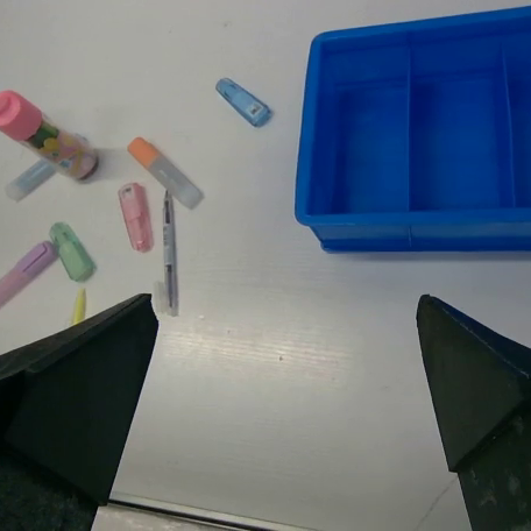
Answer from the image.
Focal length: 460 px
fingertips to the yellow pen along approach axis	0.19 m
the blue tray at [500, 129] forward separation from the fingertips along the gripper's pointing direction	0.28 m
the blue tray left/right of gripper	Right
the yellow pen lateral offset from jaws	0.24 m to the left
